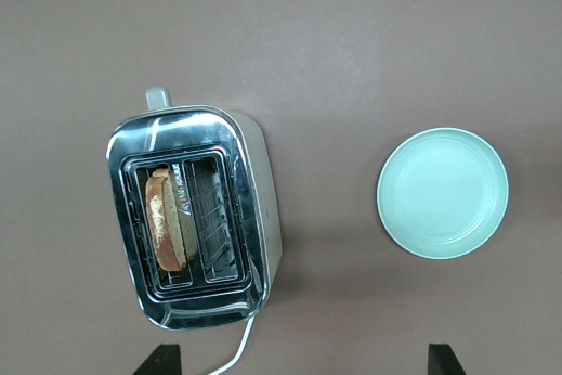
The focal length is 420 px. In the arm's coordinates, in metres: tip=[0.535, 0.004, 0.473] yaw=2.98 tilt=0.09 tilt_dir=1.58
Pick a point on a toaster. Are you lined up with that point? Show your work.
Toaster: at (212, 149)
Going straight down, the gripper lands at: (320, 180)
Offset right in the picture ≈ -0.112 m
Offset up in the picture ≈ 0.063 m
Picture right, in the arm's axes = (cos(yaw), sin(yaw)) = (cos(2.98), sin(2.98)) = (-0.987, 0.161)
Picture up, in the arm's axes = (-sin(yaw), cos(yaw)) = (-0.161, -0.987)
Move = offset right × picture right + offset up × picture up = -0.112 × (-0.987, 0.161) + 0.063 × (-0.161, -0.987) = (0.100, -0.080) m
Target = tip + move = (0.535, 0.004) + (0.100, -0.080) = (0.635, -0.076) m
Length of the move = √(0.100² + (-0.080)²) = 0.128 m
Lined up (within 0.02 m)? 0.128 ≥ 0.02, so no
